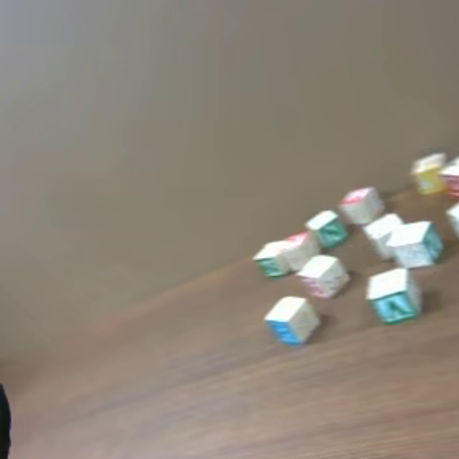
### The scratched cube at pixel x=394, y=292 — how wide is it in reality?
around 3.8 cm

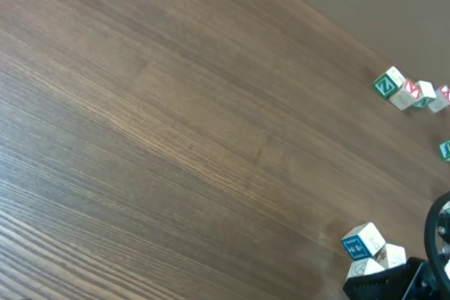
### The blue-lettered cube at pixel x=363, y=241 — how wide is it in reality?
around 4.0 cm

